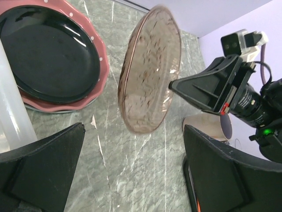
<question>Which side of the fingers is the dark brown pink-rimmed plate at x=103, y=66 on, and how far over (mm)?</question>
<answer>left 67</answer>
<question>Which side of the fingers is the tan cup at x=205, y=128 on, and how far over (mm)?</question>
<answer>right 182</answer>
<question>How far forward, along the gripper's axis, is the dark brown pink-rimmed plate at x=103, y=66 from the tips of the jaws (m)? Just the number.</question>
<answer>0.185</answer>
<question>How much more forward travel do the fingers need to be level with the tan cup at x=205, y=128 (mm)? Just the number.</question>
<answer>178</answer>
